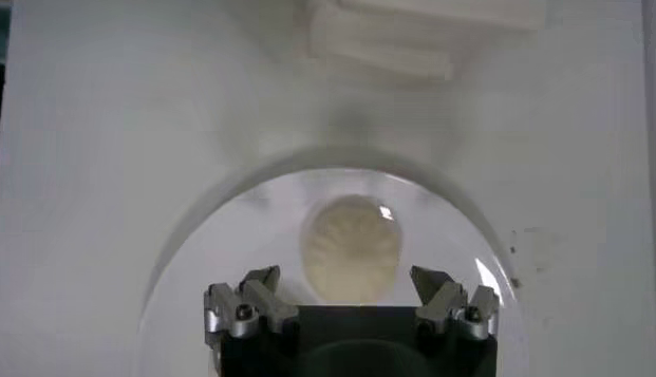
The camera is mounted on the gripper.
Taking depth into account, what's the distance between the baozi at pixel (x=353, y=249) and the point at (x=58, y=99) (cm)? 27.2
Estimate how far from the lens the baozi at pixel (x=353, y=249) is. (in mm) 285
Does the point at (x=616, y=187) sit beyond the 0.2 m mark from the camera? Yes
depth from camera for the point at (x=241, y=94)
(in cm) 29.6
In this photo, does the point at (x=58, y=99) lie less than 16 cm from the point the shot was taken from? No
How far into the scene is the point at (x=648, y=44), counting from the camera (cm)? 34.1
